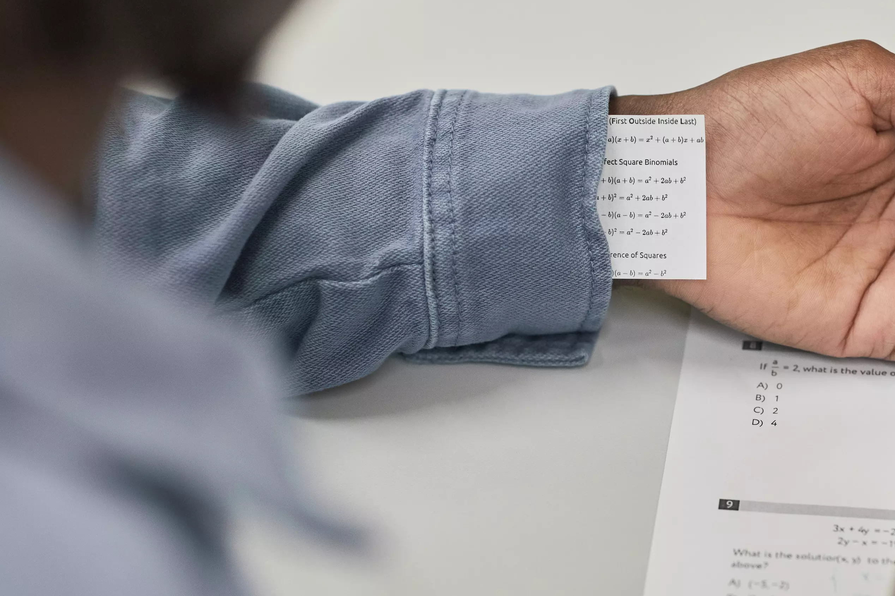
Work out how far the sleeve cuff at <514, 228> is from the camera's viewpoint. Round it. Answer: The sleeve cuff at <514, 228> sits about 0.68 meters away.
